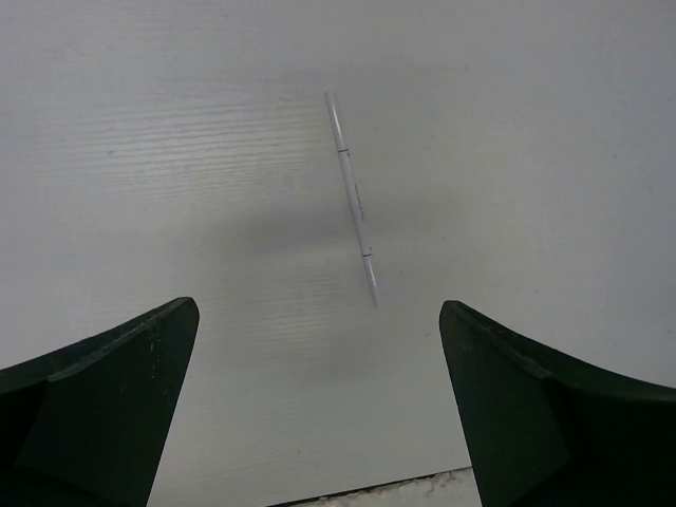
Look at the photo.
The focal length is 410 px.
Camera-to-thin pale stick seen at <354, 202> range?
~11.2 inches

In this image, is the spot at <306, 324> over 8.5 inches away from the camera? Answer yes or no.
yes

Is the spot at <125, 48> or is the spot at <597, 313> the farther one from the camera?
the spot at <597, 313>

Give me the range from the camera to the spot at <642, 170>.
~12.9 inches

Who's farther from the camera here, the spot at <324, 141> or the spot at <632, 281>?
the spot at <632, 281>

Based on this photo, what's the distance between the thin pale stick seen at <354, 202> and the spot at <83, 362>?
~8.6 inches

